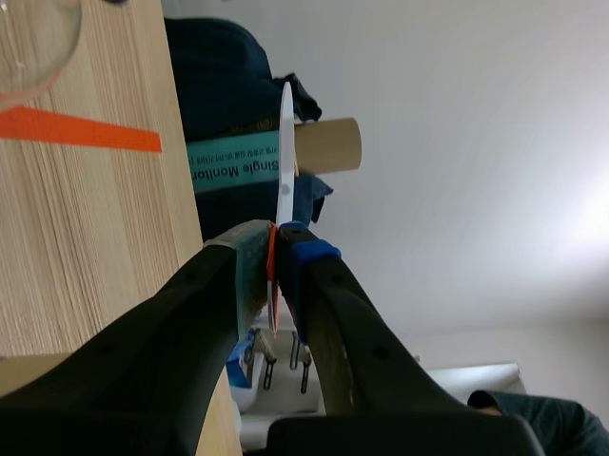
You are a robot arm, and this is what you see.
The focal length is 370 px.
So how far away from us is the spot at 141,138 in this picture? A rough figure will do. 33 cm
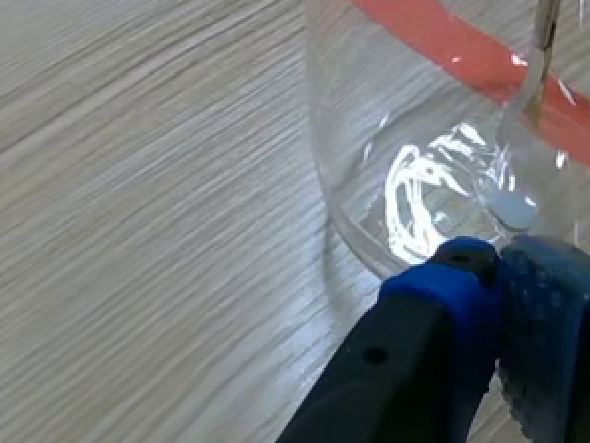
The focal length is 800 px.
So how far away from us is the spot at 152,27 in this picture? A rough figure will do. 24 cm
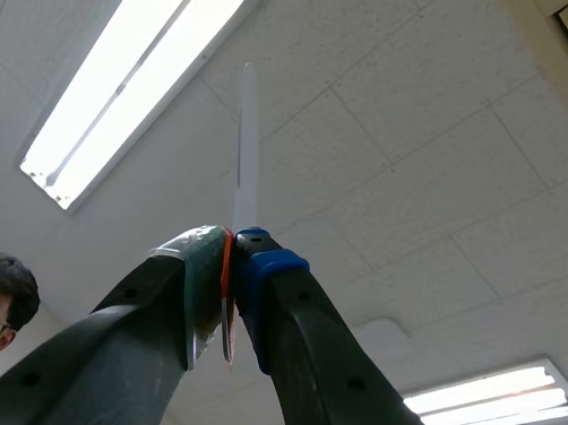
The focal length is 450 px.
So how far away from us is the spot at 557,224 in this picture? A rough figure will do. 130 cm
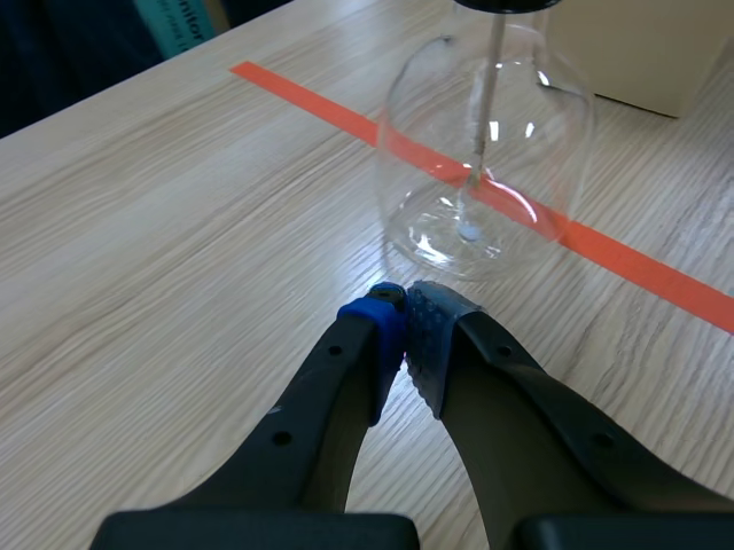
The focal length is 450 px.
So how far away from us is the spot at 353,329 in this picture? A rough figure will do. 11 cm
